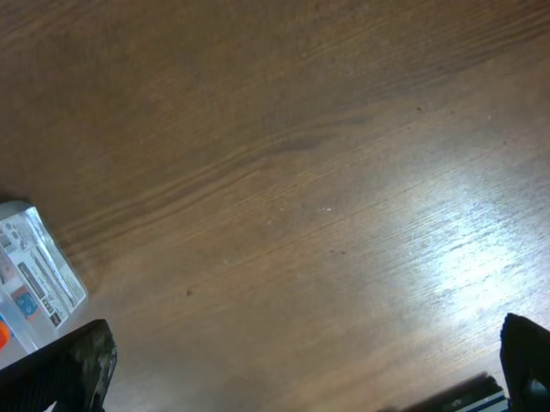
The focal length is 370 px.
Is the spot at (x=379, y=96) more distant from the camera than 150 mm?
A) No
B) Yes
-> B
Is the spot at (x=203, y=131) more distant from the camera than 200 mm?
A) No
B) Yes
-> B
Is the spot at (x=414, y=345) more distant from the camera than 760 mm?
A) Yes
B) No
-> B
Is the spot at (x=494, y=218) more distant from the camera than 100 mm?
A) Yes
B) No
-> A
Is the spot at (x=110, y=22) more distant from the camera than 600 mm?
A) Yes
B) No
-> B
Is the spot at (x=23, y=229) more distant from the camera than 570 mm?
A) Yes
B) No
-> B
